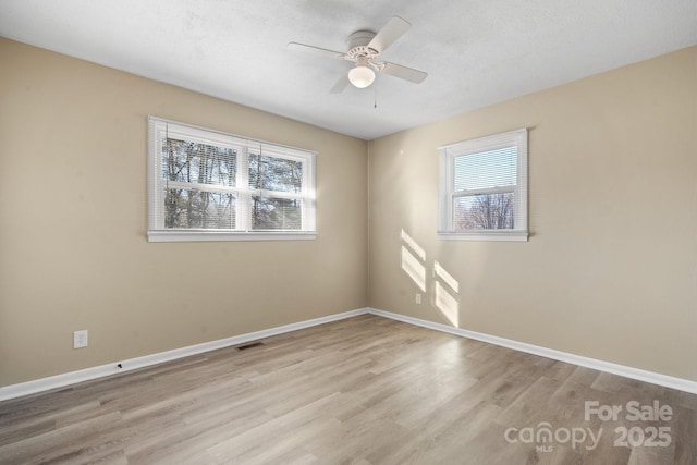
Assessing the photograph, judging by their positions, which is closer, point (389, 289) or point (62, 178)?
point (62, 178)

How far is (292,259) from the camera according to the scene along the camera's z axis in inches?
162

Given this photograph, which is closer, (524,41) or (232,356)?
(524,41)

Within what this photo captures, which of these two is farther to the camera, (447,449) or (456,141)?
(456,141)

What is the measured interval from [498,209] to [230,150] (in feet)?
9.93

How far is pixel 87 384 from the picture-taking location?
259 centimetres

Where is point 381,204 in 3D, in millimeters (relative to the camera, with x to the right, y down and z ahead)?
(490, -418, 4867)

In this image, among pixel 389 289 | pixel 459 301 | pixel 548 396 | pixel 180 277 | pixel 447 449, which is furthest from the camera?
pixel 389 289

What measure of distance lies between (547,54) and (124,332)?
4218 mm

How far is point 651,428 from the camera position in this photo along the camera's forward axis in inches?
80.3

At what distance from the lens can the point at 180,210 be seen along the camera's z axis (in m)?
3.24

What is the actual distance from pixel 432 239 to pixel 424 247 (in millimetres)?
177

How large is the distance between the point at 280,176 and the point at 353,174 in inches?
47.7

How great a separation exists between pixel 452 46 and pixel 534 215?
6.06 ft

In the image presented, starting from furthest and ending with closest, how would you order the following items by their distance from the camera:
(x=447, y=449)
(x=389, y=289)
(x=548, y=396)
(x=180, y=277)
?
1. (x=389, y=289)
2. (x=180, y=277)
3. (x=548, y=396)
4. (x=447, y=449)

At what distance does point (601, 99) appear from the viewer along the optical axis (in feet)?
9.55

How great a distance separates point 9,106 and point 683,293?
17.2ft

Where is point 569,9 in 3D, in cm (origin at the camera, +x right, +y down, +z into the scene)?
(140, -142, 209)

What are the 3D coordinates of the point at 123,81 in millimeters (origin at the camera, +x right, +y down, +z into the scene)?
(-1972, -1327, 2891)

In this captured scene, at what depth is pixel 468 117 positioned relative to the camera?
385 cm

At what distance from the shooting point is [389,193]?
477 centimetres

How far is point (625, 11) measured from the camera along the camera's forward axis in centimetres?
210

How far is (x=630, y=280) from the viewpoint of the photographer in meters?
2.77
